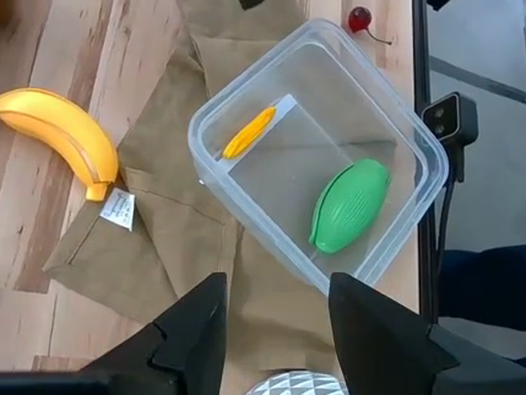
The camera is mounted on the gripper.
[request] A stop to keep the banana from being shoved away by the gripper should go on which side of the banana, left or right, in the camera's view?
[reply] Left
[request] Suppose the banana is slid to the right in the camera's view while the gripper stays still. Relative to the gripper, is the banana moving away from it or toward it?
[reply] Toward it
